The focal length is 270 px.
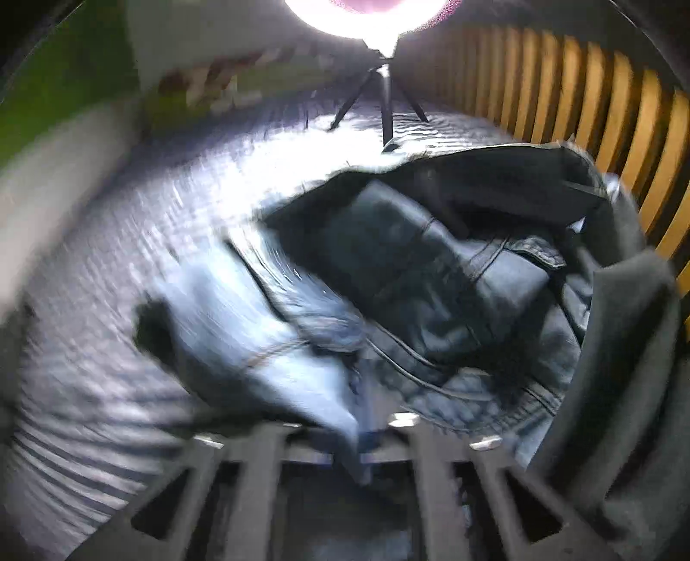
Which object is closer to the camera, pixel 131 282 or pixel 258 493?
pixel 258 493

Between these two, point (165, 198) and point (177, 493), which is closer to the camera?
point (177, 493)

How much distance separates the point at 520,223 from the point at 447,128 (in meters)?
0.420

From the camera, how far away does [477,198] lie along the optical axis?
0.147m

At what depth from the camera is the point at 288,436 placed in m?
0.074

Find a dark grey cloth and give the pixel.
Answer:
[625, 366]

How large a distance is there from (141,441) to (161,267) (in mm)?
195

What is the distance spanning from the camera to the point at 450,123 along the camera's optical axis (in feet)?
1.520

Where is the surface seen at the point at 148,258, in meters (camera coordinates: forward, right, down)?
(0.274, -0.254, -0.047)

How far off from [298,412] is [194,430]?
0.122m

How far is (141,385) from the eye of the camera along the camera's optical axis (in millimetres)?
173

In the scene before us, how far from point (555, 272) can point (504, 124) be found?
0.541m

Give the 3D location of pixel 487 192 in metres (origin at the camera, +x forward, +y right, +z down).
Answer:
(0.146, 0.092, -0.066)

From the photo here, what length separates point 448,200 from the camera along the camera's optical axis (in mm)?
148

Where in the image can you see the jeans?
(431, 280)

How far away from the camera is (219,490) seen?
0.051m

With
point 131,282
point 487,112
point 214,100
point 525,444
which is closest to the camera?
point 525,444

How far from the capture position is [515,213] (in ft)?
0.479

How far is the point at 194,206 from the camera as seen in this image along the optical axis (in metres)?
0.332
